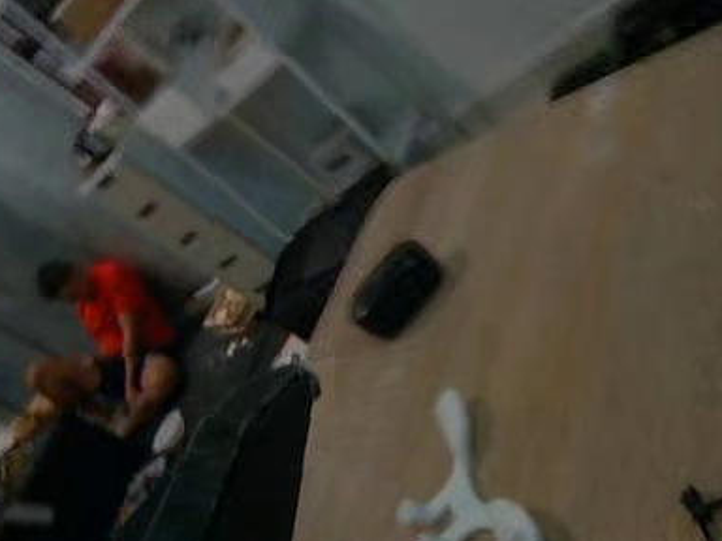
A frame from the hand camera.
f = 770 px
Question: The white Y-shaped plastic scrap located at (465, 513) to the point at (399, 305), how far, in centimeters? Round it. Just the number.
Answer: 17

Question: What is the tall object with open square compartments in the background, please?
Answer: It looks like a shelving unit.

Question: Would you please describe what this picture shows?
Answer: A tilted, blurry indoor view shows a light brown tabletop with a small black rounded object and a white branching piece on it, while a person in a red shirt sits on the floor near some shelves in the background.

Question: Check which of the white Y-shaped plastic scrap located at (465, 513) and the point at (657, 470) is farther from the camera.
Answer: white Y-shaped plastic scrap located at (465, 513)

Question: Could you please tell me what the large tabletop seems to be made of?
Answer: Wood or a wood-look material

